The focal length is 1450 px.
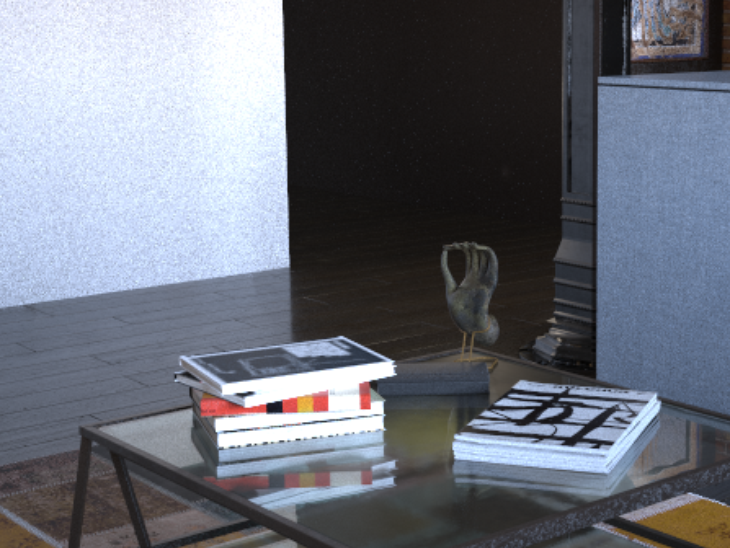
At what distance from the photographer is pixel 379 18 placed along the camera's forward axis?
766 centimetres

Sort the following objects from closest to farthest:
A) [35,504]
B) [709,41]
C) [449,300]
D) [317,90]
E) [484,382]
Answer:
1. [484,382]
2. [449,300]
3. [35,504]
4. [709,41]
5. [317,90]

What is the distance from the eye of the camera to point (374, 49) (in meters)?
7.73

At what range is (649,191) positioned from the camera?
3.67 metres

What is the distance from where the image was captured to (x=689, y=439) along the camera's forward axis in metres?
2.05

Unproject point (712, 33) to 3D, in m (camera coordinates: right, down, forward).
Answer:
(1.75, -1.21, 7.13)

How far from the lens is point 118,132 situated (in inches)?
210

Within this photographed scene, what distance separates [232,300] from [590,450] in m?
3.36

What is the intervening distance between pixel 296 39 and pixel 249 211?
285 centimetres

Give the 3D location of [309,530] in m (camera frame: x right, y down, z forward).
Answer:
(-0.06, 0.30, 1.74)

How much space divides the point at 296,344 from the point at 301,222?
4.76 metres

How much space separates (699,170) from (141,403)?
157 cm

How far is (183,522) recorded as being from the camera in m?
2.96

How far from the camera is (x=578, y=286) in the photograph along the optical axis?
4.15 metres

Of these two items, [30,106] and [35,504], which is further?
[30,106]

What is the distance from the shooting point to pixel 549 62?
262 inches

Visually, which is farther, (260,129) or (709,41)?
(709,41)

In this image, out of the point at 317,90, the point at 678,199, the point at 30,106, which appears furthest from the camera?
the point at 317,90

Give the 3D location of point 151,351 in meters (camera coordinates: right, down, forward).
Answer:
(-0.64, 0.23, 4.46)

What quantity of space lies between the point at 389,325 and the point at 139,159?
49.6 inches

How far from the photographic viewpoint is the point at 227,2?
18.1ft

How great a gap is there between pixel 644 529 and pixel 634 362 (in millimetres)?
1591
